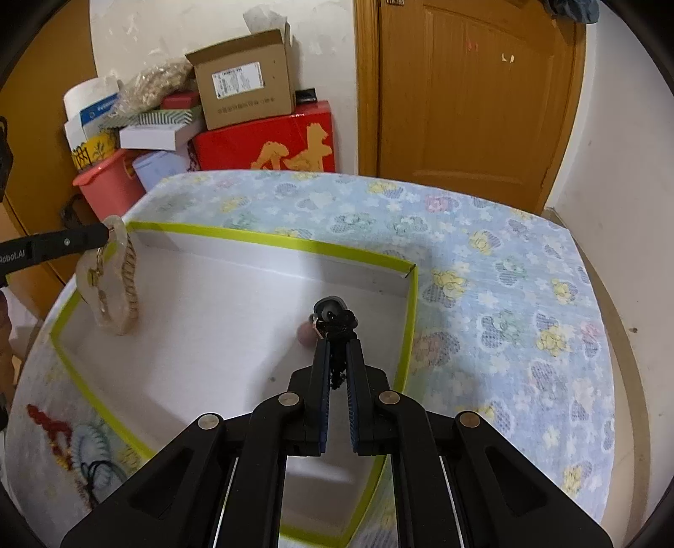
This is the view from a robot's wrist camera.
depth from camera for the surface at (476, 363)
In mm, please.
It's 136 millimeters away.
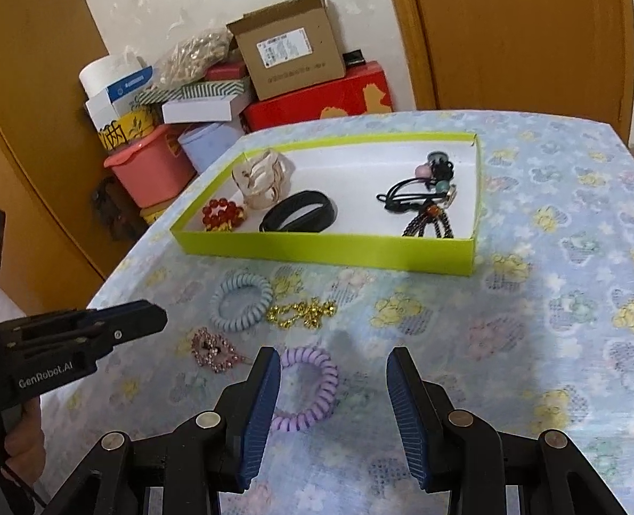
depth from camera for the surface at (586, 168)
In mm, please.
It's 235 millimeters away.
